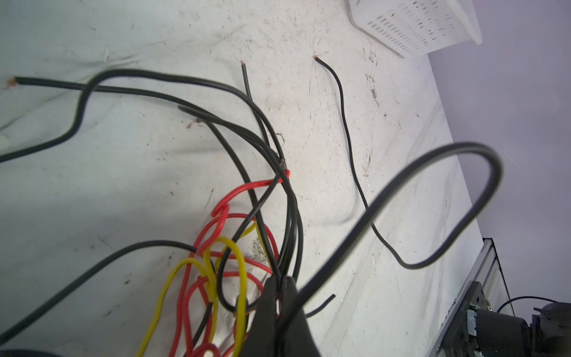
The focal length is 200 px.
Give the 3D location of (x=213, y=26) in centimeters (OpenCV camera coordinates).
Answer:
(-5.4, -11.2, 16.2)

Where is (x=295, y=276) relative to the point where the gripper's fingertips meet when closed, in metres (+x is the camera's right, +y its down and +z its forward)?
(0.012, 0.018, 0.053)

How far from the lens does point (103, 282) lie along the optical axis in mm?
98

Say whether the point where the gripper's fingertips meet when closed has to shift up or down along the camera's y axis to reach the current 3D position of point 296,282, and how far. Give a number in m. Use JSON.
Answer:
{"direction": "down", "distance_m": 0.029}

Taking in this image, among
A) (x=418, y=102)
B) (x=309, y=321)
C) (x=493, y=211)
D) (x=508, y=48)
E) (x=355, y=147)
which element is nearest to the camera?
(x=309, y=321)

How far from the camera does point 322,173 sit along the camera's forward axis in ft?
0.664

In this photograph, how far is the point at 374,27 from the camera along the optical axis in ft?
0.995

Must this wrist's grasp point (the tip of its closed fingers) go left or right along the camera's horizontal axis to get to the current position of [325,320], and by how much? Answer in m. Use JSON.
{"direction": "right", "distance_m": 0.039}

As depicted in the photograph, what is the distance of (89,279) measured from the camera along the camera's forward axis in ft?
0.314

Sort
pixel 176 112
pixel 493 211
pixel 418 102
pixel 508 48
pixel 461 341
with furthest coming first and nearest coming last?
pixel 493 211 → pixel 508 48 → pixel 418 102 → pixel 461 341 → pixel 176 112

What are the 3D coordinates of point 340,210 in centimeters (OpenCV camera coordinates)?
(6.1, 3.3, 20.7)

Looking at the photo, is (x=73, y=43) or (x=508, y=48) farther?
(x=508, y=48)

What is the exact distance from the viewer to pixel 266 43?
0.634 ft

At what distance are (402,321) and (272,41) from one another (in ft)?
1.052

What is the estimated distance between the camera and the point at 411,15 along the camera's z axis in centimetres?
27.5

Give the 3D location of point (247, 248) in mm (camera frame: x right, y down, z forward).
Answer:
(-23, 49, 143)

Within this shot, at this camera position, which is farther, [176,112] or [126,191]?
[176,112]

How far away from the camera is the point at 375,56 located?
1.089ft

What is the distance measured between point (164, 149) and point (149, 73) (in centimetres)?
4.6

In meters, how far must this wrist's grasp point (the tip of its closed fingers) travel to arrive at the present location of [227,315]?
0.056

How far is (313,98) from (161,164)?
0.526 ft

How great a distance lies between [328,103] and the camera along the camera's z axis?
0.760 ft

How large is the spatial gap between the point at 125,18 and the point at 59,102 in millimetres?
65

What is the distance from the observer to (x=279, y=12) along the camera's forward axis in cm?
21.3

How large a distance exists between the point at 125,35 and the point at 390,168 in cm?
30.9

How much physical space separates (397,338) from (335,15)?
1.259ft
